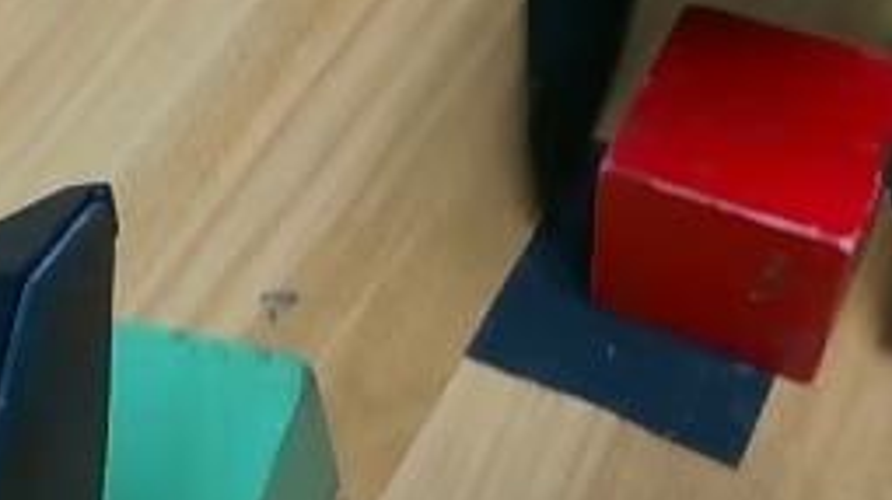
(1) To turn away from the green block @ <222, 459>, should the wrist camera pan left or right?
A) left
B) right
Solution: B)
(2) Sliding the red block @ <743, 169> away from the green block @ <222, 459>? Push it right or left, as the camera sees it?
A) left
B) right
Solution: B)
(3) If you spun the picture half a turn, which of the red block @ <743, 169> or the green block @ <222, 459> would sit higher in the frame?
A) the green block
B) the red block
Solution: A)
